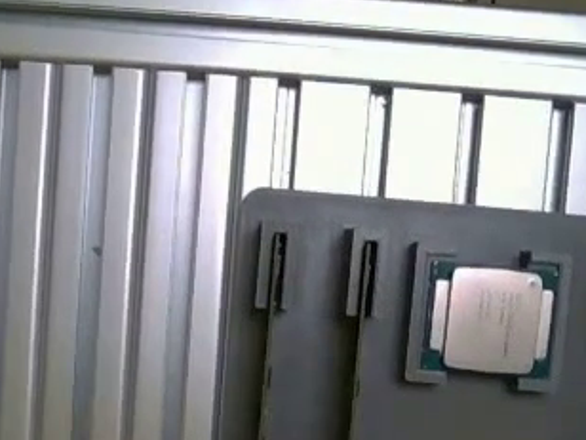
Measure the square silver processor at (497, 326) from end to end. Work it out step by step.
True size ≈ 4.2 cm
Opposite edges: (494, 371), (502, 269)
Apparent size = √((502 - 494)² + (371 - 269)²) = 102 px
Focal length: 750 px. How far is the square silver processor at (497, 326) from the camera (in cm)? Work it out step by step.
Depth = focal length × true size / apparent size = 750 × 4.2 / 102 = 30.9 cm
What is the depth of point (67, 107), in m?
0.323
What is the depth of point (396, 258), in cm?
31.8
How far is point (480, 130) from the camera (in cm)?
32.4
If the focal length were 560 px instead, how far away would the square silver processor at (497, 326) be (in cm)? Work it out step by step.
Depth = focal length × true size / apparent size = 560 × 4.2 / 102 = 23.1 cm
